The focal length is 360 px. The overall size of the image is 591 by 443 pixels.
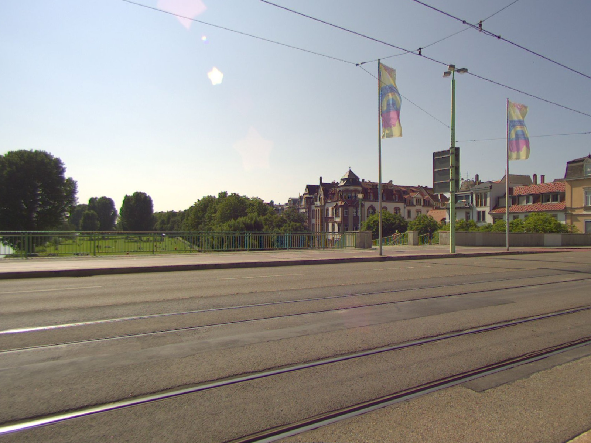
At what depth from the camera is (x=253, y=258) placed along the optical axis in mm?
15077

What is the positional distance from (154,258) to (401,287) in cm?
1015

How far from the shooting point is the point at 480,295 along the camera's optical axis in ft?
23.5

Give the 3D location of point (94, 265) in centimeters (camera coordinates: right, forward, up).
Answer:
(-667, 1254, -143)

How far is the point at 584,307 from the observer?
6.24 metres

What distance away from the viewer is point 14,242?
15.9 m

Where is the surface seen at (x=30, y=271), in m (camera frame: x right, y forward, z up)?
(-8.14, 11.70, -1.48)

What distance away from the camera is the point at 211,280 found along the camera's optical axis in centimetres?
985

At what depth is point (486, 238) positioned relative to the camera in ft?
96.1

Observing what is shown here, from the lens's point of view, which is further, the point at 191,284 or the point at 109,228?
the point at 109,228

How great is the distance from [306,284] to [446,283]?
11.6 ft

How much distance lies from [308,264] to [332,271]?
8.21ft

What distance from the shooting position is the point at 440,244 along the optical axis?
25795 mm

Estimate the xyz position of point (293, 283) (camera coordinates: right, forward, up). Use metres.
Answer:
(-0.04, 9.37, -1.54)

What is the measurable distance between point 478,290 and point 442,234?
73.0 ft

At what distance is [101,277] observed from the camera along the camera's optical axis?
11045mm

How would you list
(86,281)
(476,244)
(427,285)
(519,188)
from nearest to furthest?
(427,285) < (86,281) < (476,244) < (519,188)

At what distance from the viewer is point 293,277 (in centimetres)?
1055

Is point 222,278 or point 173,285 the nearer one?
point 173,285

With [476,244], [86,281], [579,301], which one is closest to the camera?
[579,301]

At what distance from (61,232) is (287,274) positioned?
11.3m

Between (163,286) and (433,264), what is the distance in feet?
33.0
